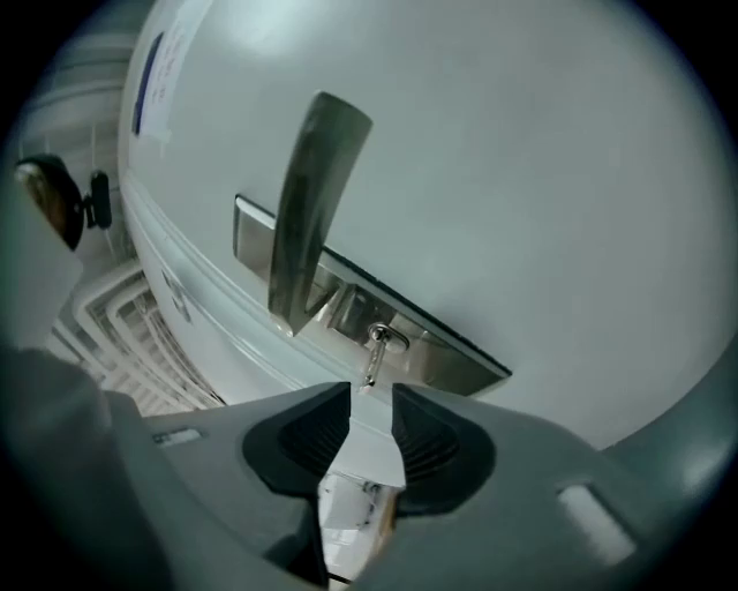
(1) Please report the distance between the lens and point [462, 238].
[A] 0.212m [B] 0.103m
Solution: [B]
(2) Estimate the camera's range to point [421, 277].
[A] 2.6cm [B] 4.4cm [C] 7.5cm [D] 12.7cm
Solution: [D]
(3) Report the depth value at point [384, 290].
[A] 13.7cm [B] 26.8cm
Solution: [A]
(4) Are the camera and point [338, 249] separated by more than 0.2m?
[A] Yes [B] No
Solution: [B]
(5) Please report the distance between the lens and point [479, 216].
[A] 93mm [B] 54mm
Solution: [A]
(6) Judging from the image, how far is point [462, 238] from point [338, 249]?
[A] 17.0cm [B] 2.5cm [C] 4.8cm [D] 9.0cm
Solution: [D]
